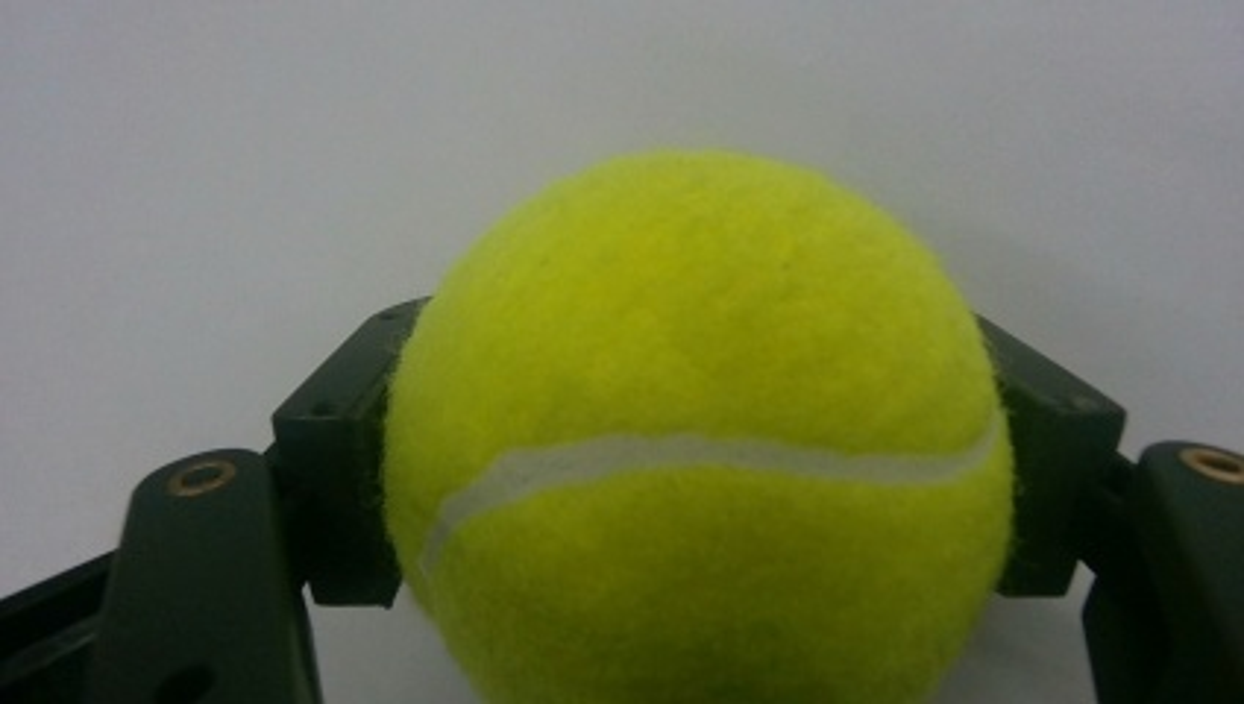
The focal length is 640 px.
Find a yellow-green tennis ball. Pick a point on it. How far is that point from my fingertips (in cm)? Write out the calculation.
Where the fingertips would meet: at (671, 388), depth ≈ 11.2 cm
Yellow-green tennis ball: at (696, 462), depth ≈ 5.6 cm
Ahead = object depth - fingertip depth = 5.6 - 11.2 = -5.6 cm
Right of the fingertips ≈ -0.2 cm
Down from the fingertips ≈ 0.3 cm
Distance = sqrt(ahead^2 + right^2 + down^2) = sqrt((-5.6)^2 + (-0.2)^2 + 0.3^2) = 5.6 cm
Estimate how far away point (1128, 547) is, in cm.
6.8
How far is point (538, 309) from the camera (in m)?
0.061
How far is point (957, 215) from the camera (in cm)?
11.2
